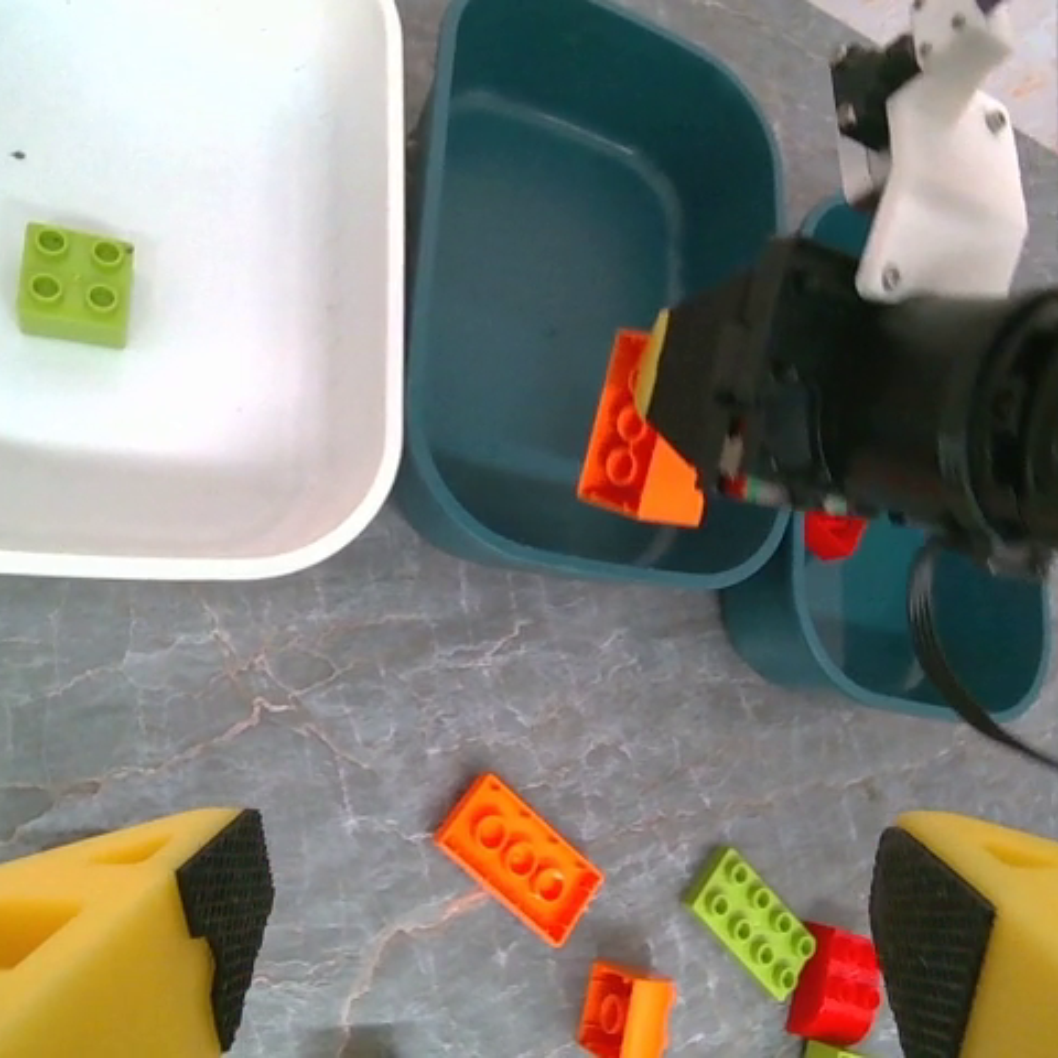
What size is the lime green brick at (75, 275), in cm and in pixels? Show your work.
True size: about 3.6 cm
Opposite edges: (68, 340), (81, 233)
Size in pixels = sqrt((81 - 68)^2 + (340 - 233)^2) = 108 px
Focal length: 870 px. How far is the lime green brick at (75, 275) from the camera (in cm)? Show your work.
Depth = focal length * true size / size in pixels = 870 * 3.6 / 108 = 29.0 cm
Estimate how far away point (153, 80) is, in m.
0.324
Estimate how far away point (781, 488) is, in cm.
22.6
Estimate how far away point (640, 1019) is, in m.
0.317
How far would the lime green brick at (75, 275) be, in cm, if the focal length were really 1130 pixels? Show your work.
Depth = focal length * true size / size in pixels = 1130 * 3.6 / 108 = 37.7 cm
